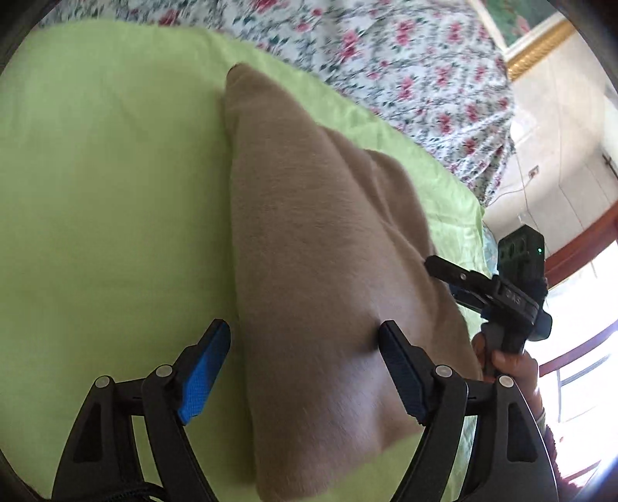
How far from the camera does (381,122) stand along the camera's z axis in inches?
13.51

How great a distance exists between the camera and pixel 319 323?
0.339 feet

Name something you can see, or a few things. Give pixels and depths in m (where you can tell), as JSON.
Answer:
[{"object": "beige fleecy garment", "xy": [328, 270], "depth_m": 0.112}, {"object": "light green bed sheet", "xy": [97, 193]}]

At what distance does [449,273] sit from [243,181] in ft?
0.577

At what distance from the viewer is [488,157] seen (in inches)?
20.57

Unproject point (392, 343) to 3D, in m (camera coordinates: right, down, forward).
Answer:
(0.038, 0.036, 0.094)

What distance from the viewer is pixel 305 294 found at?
0.108 m

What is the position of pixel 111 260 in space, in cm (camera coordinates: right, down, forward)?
(-11.9, 0.1, 11.2)

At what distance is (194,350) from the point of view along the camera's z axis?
0.081 metres

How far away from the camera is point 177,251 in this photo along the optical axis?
14.1cm

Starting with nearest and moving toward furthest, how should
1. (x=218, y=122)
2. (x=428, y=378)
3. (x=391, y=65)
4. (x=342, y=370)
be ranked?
(x=428, y=378), (x=342, y=370), (x=218, y=122), (x=391, y=65)

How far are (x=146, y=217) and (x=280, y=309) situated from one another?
11.1cm

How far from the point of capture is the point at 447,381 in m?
0.061

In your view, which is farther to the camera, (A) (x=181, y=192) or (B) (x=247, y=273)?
(A) (x=181, y=192)

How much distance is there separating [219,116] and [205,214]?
10.4cm

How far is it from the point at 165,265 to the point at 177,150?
95 millimetres

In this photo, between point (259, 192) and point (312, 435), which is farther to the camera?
point (259, 192)

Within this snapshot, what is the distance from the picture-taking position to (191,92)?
0.168m
